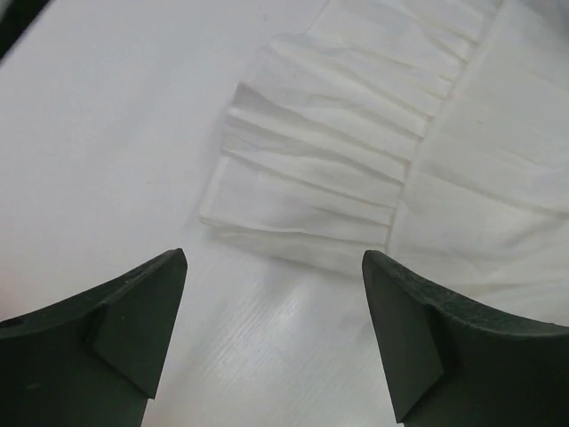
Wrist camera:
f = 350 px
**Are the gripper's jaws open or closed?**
Open, with a gap between them

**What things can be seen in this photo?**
A white pleated piece of fabric, a pale flat surface and two black gripper fingers are in view.

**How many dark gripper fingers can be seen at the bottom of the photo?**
There are two dark gripper fingers at the bottom.

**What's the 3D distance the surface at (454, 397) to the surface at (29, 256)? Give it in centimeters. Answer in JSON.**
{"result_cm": 36.2}

